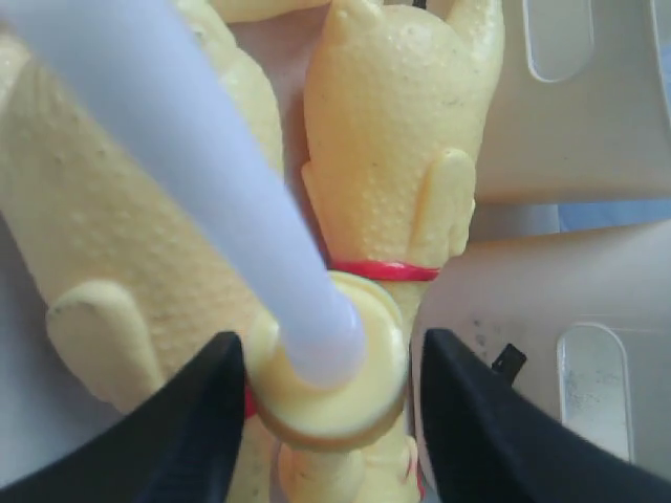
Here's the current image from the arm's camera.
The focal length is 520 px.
Q: What's the distance to the spot at (323, 154) from the camera position in mm? Tell me briefly.
A: The z-distance from the camera to the spot at (323, 154) is 234 mm.
Q: distance camera the spot at (198, 403)
Give it in mm. Tell me briefly.
A: The z-distance from the camera to the spot at (198, 403) is 83 mm.
Q: Compute the depth of the spot at (455, 106) in camera coordinates. Give it in mm. Tell me briefly.
A: The spot at (455, 106) appears at a camera distance of 218 mm.
Q: Need depth of the spot at (405, 374) from the camera. Give it in mm. Tell me briefly.
A: Looking through the camera, the spot at (405, 374) is about 106 mm away.
Q: Can you tell how far the spot at (500, 486) is from the camera in mm? Tell me briefly.
A: The range from the camera to the spot at (500, 486) is 61 mm.
